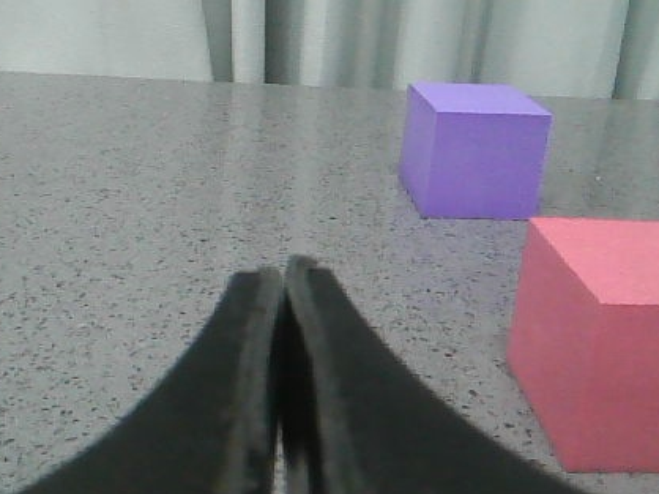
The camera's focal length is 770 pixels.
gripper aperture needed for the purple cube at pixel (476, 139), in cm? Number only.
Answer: 8.0
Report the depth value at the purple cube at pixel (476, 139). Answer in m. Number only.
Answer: 0.401
